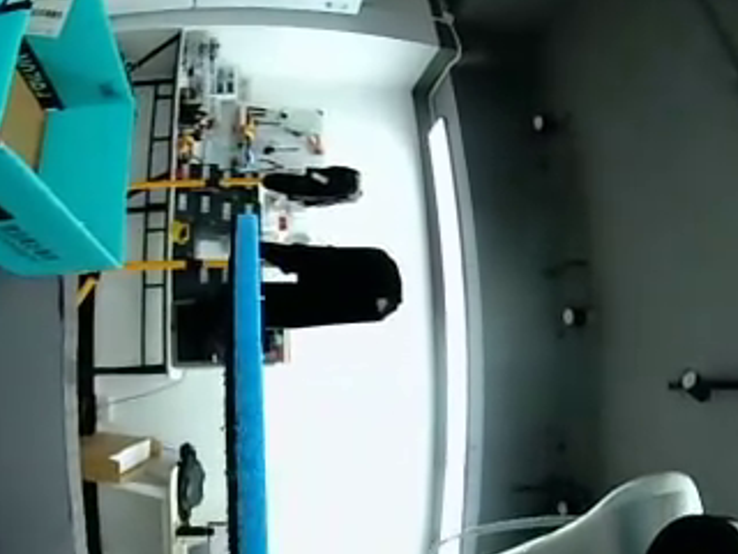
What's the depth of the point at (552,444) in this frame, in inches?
123.8 in.
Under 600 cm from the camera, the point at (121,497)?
Yes.
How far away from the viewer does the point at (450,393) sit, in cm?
319.3 cm.
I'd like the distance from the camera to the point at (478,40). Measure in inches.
143.2 in.
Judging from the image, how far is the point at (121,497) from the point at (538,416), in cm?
291.5 cm.
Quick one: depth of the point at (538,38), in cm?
343.6 cm.
